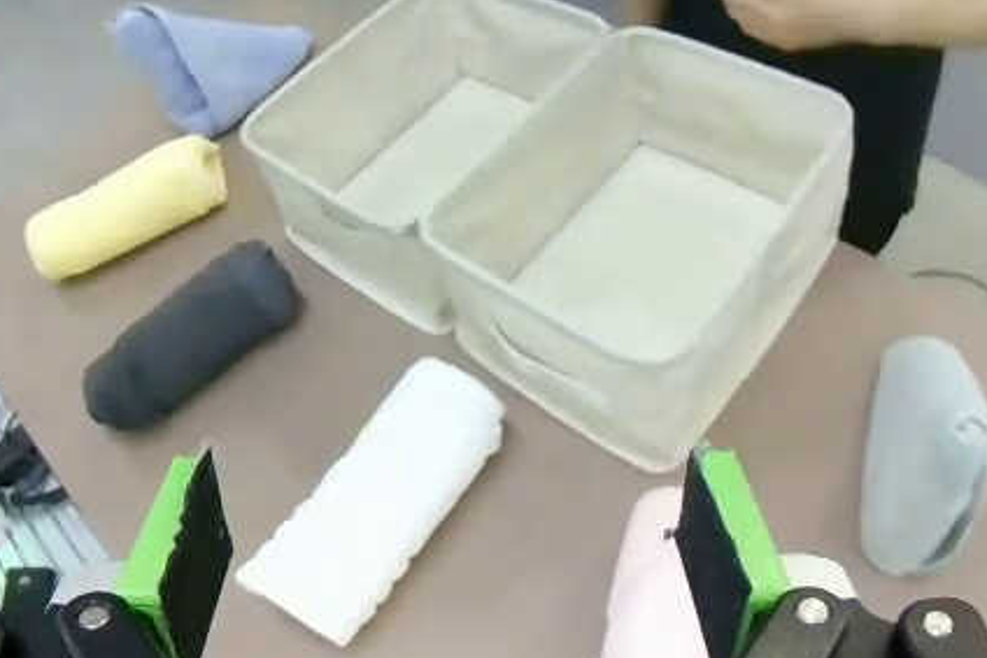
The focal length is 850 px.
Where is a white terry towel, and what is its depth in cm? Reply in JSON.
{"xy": [331, 561], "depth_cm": 53.0}
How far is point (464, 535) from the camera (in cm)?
58.8
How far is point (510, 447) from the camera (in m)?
0.626
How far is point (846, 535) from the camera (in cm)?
51.6
